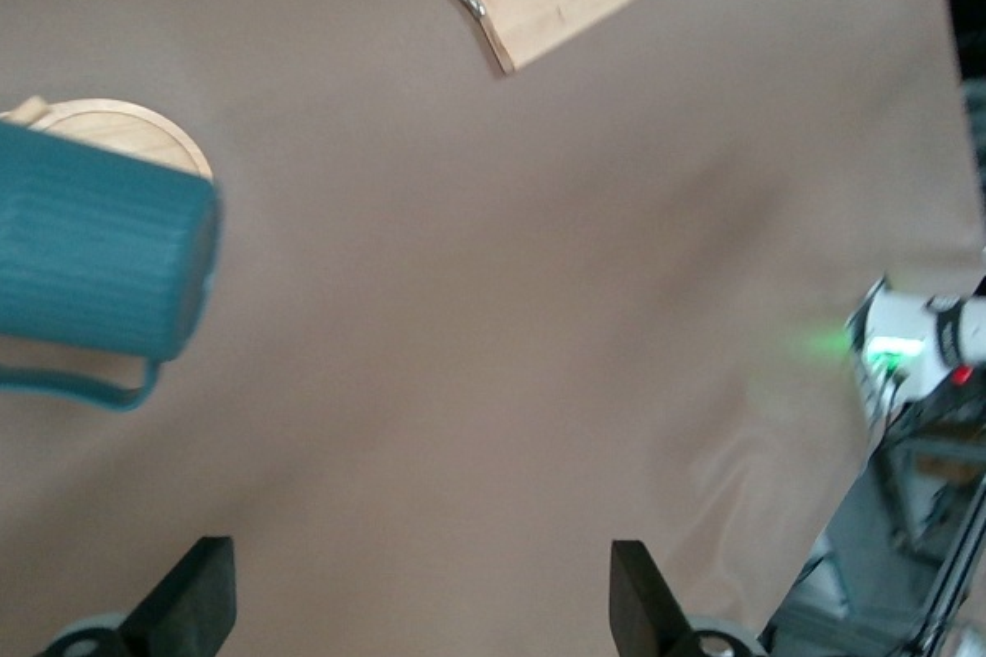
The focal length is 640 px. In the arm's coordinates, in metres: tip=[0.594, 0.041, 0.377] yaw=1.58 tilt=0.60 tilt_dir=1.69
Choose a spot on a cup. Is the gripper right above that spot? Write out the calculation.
Cup: at (66, 255)
Spot straight below the gripper: (167, 385)
Gap right in the image ≈ -0.072 m
Gap up in the image ≈ 0.082 m
Image right, in the arm's axes = (cos(yaw), sin(yaw)) = (cos(1.58), sin(1.58)) = (-0.009, 1.000)
Image up, in the arm's axes = (-sin(yaw), cos(yaw)) = (-1.000, -0.009)
Move = gap right × image right + gap up × image up = -0.072 × (-0.009, 1.000) + 0.082 × (-1.000, -0.009) = (-0.081, -0.073) m
Goal = tip + move = (0.594, 0.041) + (-0.081, -0.073) = (0.513, -0.032) m
Distance to move = √((-0.081)² + (-0.073)²) = 0.109 m
Lined up (within 0.02 m)? 0.109 ≥ 0.02, so no
